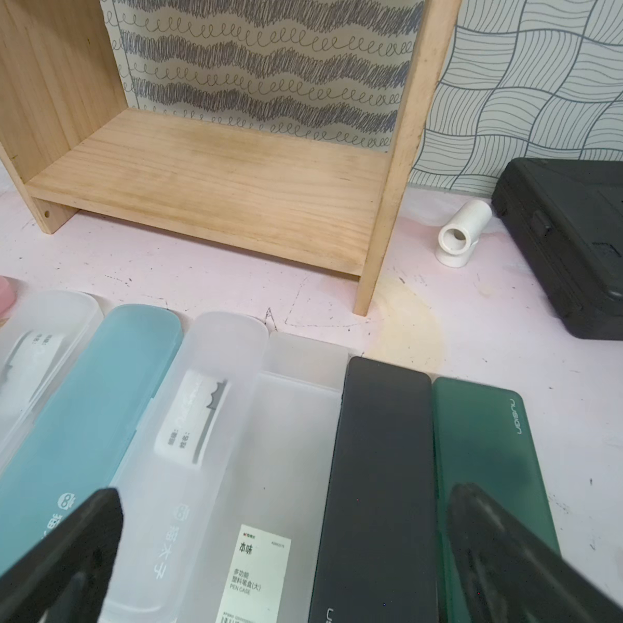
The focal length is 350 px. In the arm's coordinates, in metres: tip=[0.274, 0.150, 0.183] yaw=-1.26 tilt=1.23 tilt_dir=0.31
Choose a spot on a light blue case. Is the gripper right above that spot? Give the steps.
Light blue case: pixel (66, 461)
Spot straight below the gripper: (275, 590)
Offset right in the image ≈ -0.153 m
Offset up in the image ≈ 0.068 m
Image right, in the arm's axes = (cos(yaw), sin(yaw)) = (cos(-1.26), sin(-1.26)) = (0.306, -0.952)
Image up, in the arm's axes = (-sin(yaw), cos(yaw)) = (0.952, 0.306)
Move = offset right · image right + offset up · image up = -0.153 · (0.306, -0.952) + 0.068 · (0.952, 0.306) = (0.018, 0.166) m
New position = tip + move = (0.274, 0.150) + (0.018, 0.166) = (0.292, 0.316) m
Length of the move = √(0.018² + 0.166²) = 0.167 m
Lined up (within 0.02 m)? 0.167 ≥ 0.02, so no
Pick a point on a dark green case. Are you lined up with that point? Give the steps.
Dark green case: pixel (485, 448)
Spot straight below the gripper: (275, 590)
Offset right in the image ≈ 0.151 m
Offset up in the image ≈ 0.080 m
Image right, in the arm's axes = (cos(yaw), sin(yaw)) = (cos(-1.26), sin(-1.26)) = (0.306, -0.952)
Image up, in the arm's axes = (-sin(yaw), cos(yaw)) = (0.952, 0.306)
Move = offset right · image right + offset up · image up = 0.151 · (0.306, -0.952) + 0.080 · (0.952, 0.306) = (0.122, -0.119) m
New position = tip + move = (0.274, 0.150) + (0.122, -0.119) = (0.396, 0.031) m
Length of the move = √(0.122² + (-0.119)²) = 0.170 m
Lined up (within 0.02 m)? 0.170 ≥ 0.02, so no
